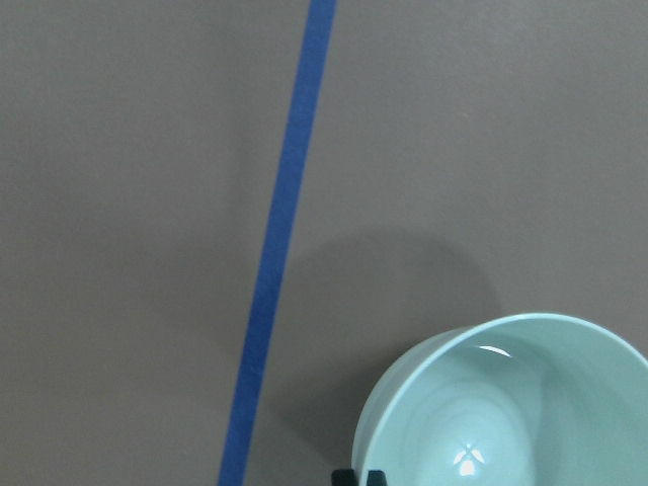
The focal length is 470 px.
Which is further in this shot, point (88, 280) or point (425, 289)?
point (425, 289)

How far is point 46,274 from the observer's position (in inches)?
6.86

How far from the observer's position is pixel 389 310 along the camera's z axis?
0.199 metres

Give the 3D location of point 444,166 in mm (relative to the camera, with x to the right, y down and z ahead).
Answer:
(51, -33, 199)

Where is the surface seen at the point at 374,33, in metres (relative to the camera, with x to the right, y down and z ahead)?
(0.020, -0.086, 0.191)

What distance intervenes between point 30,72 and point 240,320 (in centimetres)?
11.9

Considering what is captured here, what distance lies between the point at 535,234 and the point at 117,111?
0.586 ft

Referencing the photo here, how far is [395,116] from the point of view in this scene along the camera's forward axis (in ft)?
0.636

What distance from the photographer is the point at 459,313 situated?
0.682ft

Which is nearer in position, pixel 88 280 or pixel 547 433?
pixel 88 280

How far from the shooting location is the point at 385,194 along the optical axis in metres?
0.195

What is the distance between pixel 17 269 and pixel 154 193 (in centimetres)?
5.6

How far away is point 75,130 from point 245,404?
0.407 ft

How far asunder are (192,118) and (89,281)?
7.3cm

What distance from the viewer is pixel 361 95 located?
191 mm

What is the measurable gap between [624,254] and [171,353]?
0.204 m

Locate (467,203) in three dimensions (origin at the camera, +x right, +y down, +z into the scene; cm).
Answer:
(6.1, -1.8, 20.2)

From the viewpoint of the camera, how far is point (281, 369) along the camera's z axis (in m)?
0.194

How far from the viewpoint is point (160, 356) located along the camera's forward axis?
0.185 meters

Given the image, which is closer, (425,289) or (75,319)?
(75,319)

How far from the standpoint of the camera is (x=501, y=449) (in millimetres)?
208
